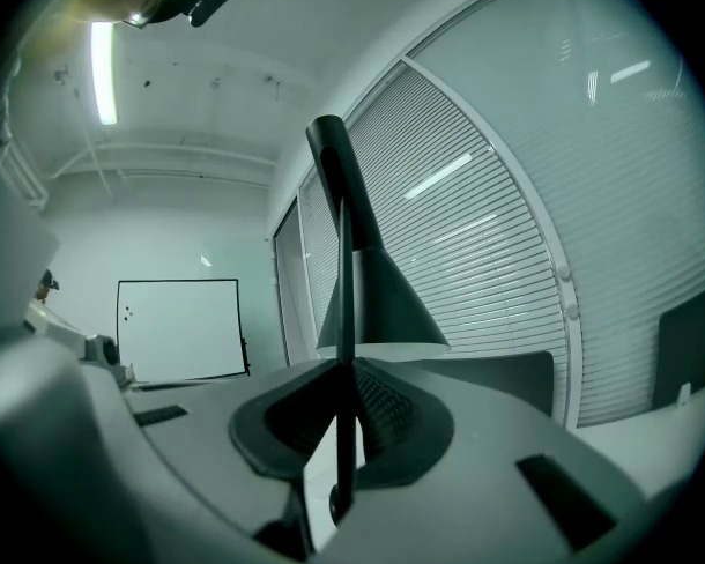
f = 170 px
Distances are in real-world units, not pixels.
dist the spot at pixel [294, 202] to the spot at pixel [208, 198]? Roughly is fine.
~1.4 m.
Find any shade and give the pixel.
[379, 308]
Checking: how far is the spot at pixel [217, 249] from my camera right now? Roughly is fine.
~1.7 m.
